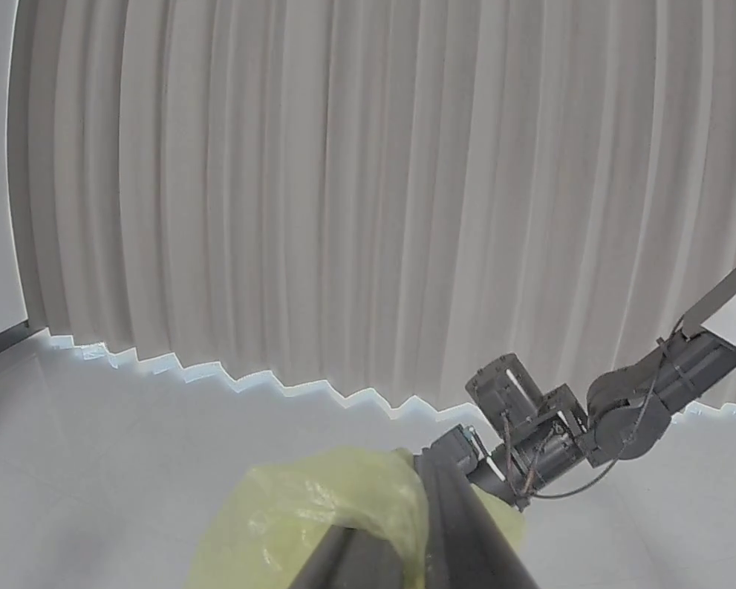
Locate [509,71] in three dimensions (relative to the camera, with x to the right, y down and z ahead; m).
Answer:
(0.411, -0.655, 0.973)

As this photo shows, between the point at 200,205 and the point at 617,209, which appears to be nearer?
the point at 617,209

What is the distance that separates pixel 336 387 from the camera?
1.45 m

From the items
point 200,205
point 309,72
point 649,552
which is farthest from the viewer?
point 200,205

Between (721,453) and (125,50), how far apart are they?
2.63 metres

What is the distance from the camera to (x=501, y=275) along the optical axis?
3.908 ft

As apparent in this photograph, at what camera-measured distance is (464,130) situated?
1.06 metres

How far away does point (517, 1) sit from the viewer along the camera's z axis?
2.916 feet

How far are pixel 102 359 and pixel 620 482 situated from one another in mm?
2095

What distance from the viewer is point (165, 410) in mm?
1322

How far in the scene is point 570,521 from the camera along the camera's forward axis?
903 millimetres

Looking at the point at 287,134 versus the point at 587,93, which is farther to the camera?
the point at 287,134

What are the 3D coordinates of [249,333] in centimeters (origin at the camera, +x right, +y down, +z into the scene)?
(-44.6, 14.9, 143.7)

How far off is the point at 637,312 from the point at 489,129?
781 millimetres

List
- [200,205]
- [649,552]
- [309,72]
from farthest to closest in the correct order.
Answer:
[200,205], [309,72], [649,552]

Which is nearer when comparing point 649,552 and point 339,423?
point 649,552

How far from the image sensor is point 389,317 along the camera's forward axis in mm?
1305

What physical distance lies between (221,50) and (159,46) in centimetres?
28.9

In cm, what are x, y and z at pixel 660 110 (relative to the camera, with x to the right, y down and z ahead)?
(88.4, -54.7, 88.5)

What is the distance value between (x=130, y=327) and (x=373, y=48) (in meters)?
1.43

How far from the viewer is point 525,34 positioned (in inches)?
36.14

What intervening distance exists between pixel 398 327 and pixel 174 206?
2.974 feet

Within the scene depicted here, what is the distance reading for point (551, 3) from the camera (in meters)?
0.86
